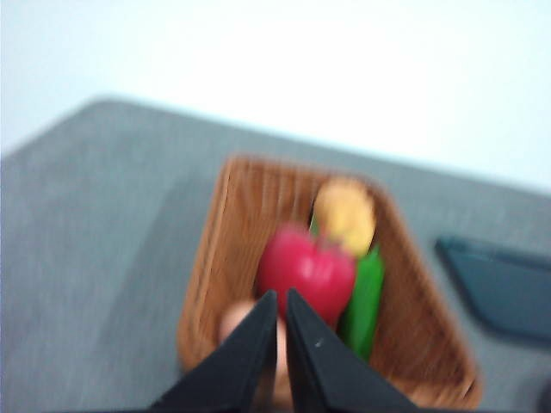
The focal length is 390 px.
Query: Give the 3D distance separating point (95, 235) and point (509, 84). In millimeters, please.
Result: approximately 704 millimeters
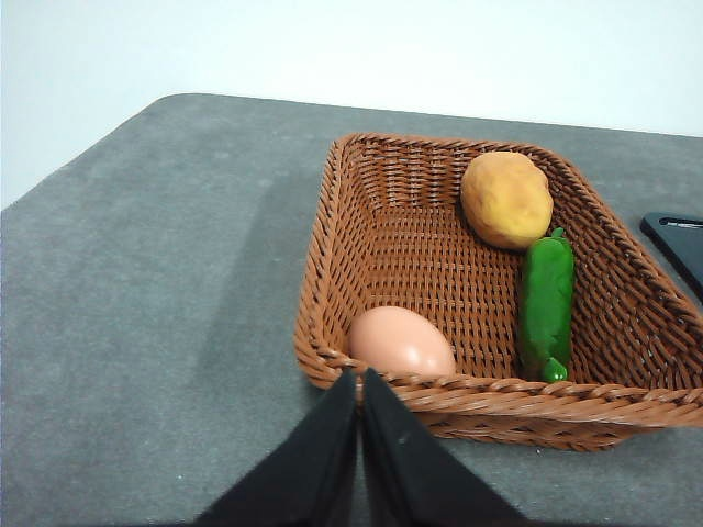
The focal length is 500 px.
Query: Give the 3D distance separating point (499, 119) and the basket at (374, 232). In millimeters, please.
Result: approximately 403 millimeters
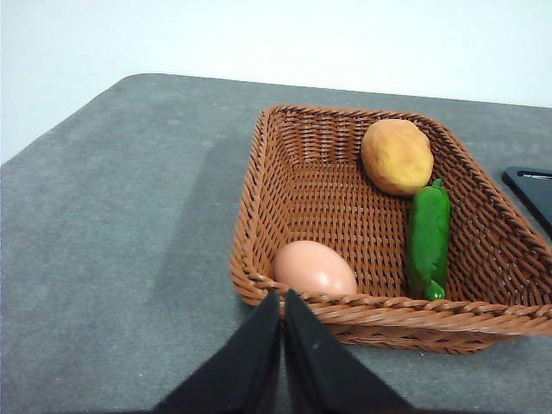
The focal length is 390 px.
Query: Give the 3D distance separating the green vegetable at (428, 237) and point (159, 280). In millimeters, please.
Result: approximately 199 millimeters
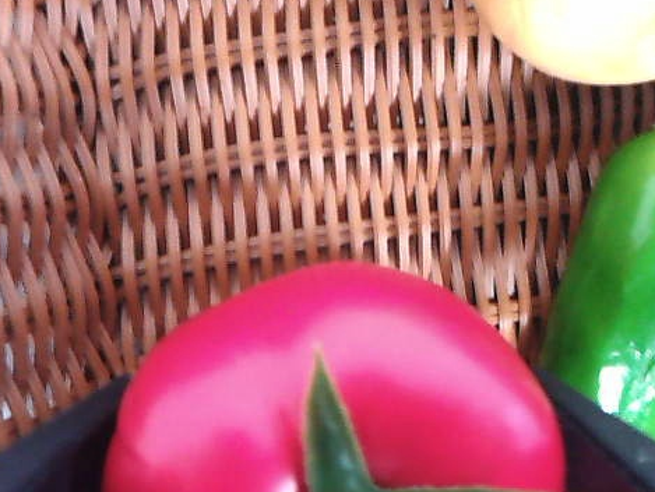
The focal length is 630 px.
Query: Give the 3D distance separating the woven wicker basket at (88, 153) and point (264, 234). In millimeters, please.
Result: approximately 45 millimeters
